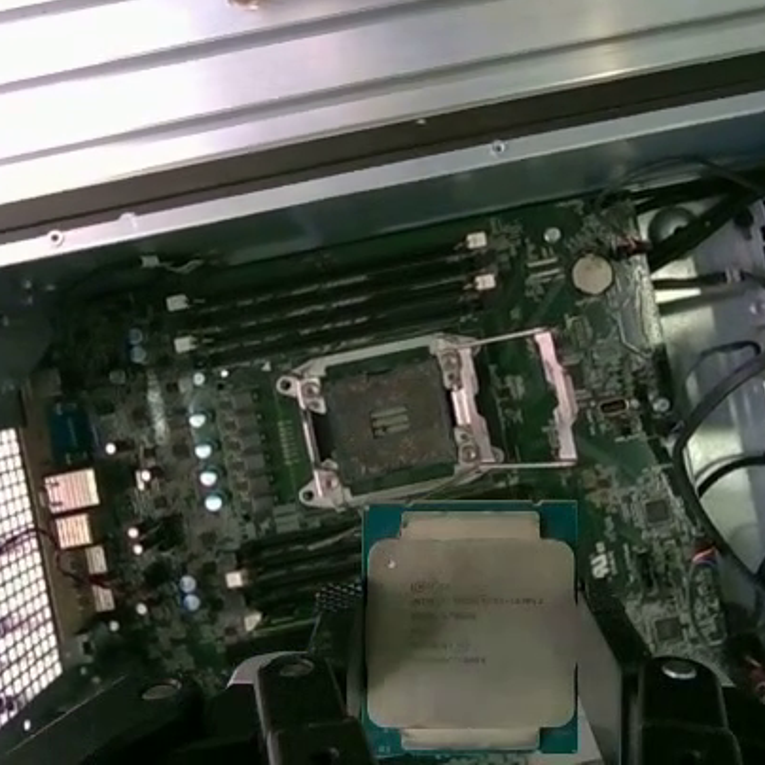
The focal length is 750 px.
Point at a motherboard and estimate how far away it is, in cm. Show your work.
Pixel: (237, 406)
Edges: (47, 503), (645, 429)
Apparent size = √((645 - 47)² + (503 - 429)²) = 603 px
Physical size ≈ 28.7 cm
Distance = focal length × physical size / apparent size = 750 × 28.7 / 603 = 35.7 cm
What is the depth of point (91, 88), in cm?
40.3
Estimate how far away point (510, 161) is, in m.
0.23
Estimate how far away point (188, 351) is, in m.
0.36
